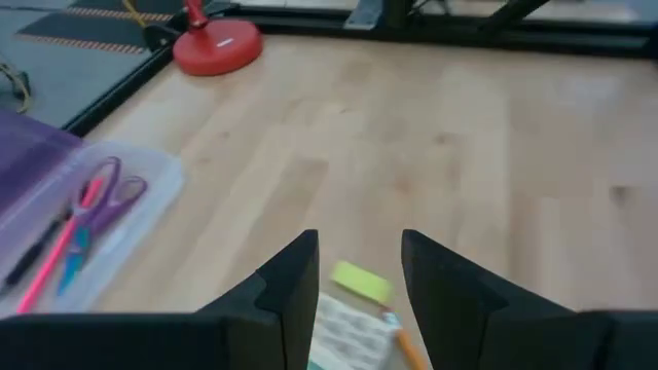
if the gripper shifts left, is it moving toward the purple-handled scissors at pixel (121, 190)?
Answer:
yes
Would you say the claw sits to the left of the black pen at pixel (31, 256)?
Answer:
no
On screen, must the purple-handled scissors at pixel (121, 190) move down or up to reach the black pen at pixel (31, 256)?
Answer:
down
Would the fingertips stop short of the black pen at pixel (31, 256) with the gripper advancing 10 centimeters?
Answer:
yes
